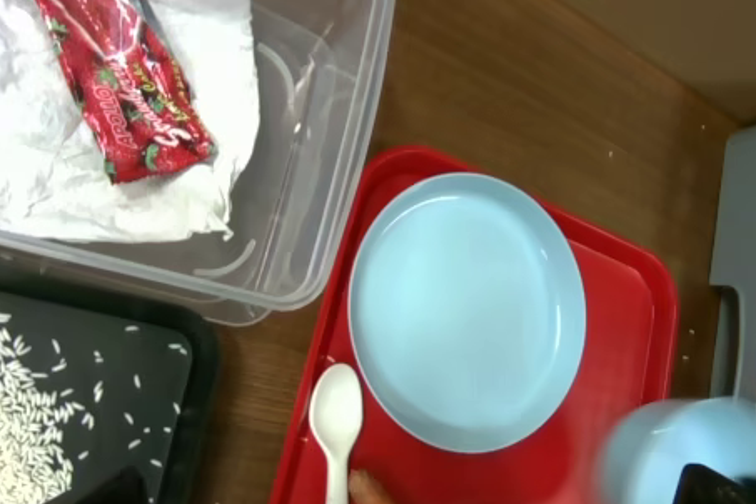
OK, so which way does the bowl at x=468, y=289 need to be slid to line up with the gripper, left or right in this view?
left
What is the camera-frame offset (left/right, up/down, forward/back) of the white spoon at x=337, y=391 relative to the bowl at x=468, y=289? (Unit: centimeters)
left by 8.3, down by 6.2, back by 5.4
